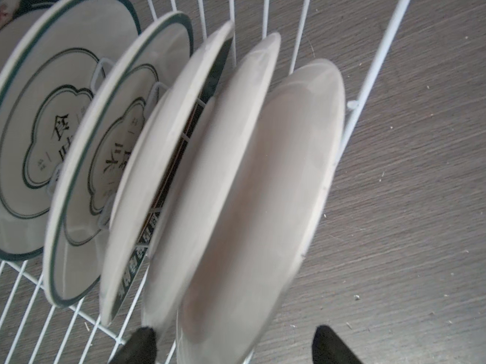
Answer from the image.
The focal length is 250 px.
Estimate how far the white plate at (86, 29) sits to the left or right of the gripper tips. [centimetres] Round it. Left 8 centimeters.
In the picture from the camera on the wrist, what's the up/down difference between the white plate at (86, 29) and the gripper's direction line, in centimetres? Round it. Up 11 centimeters.
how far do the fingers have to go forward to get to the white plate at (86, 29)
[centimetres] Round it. About 11 centimeters.
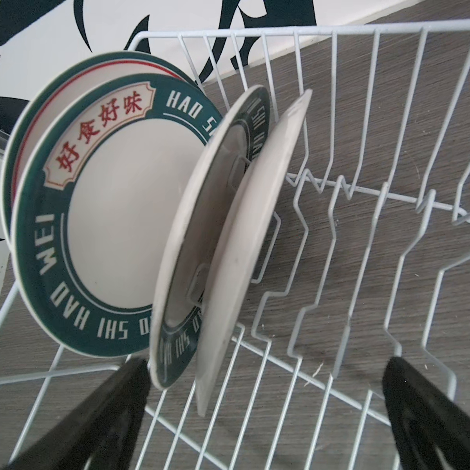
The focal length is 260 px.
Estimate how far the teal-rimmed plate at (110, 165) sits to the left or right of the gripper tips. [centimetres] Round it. Left 9 centimeters.
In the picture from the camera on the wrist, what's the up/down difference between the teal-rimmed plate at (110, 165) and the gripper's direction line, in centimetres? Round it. Up 5 centimeters.
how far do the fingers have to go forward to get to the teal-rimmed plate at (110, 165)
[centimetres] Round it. About 9 centimeters.
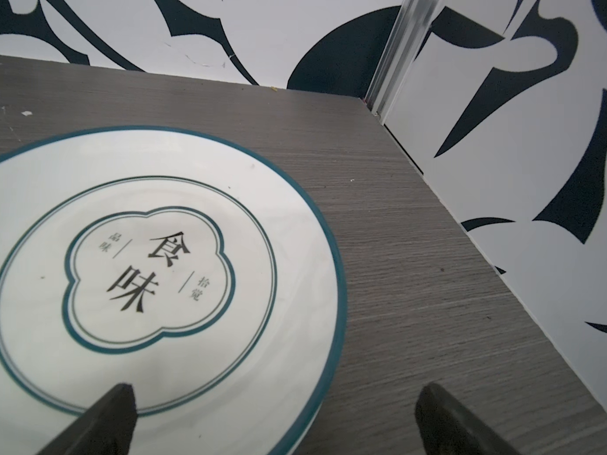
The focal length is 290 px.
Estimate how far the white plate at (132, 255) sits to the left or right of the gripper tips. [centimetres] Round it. Left 8 centimeters.
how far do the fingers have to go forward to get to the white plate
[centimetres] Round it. About 8 centimeters.
